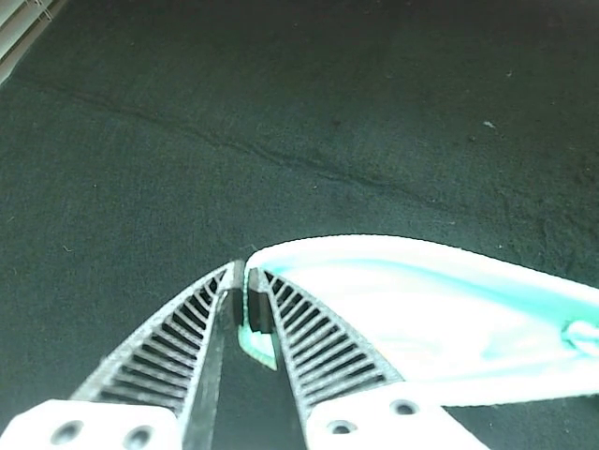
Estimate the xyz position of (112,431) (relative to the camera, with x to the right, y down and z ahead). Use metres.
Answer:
(-0.030, 0.035, 0.072)

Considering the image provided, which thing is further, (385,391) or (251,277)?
(251,277)

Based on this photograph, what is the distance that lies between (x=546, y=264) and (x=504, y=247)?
0.025 m

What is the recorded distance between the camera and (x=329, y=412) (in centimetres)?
7.7

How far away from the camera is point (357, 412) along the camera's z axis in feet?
0.252

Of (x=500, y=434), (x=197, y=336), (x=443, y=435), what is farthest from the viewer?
(x=500, y=434)

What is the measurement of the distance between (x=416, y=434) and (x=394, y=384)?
12 mm

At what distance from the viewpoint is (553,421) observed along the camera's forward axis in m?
0.247

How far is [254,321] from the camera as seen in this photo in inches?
5.12

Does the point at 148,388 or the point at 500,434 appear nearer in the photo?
the point at 148,388

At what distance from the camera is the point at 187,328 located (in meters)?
0.110

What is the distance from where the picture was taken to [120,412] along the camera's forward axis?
3.00 inches

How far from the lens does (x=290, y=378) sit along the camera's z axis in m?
0.091

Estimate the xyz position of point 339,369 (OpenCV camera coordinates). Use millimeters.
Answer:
(11, 32, 92)

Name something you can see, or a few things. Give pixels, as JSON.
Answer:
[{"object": "pouch", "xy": [421, 320]}]

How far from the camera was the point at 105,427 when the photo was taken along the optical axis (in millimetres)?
73

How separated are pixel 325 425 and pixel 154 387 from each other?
37 millimetres

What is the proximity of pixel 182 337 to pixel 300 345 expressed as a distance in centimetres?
3.0
